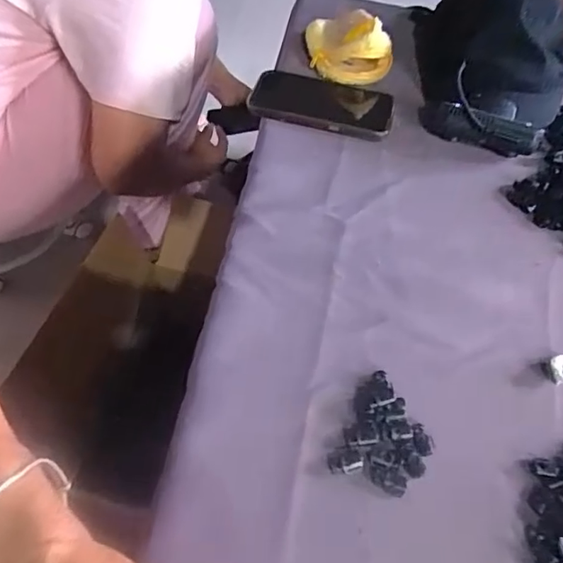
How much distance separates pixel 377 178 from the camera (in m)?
0.504

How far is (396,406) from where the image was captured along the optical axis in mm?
364

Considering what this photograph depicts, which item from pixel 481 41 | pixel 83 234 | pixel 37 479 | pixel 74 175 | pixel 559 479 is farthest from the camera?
pixel 83 234

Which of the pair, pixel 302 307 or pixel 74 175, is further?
pixel 74 175

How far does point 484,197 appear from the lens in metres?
0.498

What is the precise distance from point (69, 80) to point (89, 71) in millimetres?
68

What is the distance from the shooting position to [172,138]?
0.808 m

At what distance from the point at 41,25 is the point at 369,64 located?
399 mm

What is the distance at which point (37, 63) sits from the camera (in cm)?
67.2

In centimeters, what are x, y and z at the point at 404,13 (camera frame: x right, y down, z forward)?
(15.9, -34.6, 67.3)

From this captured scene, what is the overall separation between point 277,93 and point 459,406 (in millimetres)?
394

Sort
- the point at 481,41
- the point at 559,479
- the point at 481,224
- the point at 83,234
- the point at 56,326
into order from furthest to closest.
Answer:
1. the point at 83,234
2. the point at 56,326
3. the point at 481,41
4. the point at 481,224
5. the point at 559,479

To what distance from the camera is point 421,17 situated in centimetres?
67.0

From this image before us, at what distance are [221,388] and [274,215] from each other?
0.168 meters

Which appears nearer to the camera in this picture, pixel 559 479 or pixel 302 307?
pixel 559 479

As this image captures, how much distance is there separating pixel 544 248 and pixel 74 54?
0.575m

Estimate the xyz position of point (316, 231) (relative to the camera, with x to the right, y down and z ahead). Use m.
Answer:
(0.030, -0.044, 0.463)

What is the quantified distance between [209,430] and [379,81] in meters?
0.435

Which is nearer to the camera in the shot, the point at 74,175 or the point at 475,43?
the point at 475,43

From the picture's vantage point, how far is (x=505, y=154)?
0.526m

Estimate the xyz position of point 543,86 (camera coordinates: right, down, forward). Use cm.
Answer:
(27.1, -20.1, 53.9)

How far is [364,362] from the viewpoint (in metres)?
0.388

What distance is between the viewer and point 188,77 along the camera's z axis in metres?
0.697
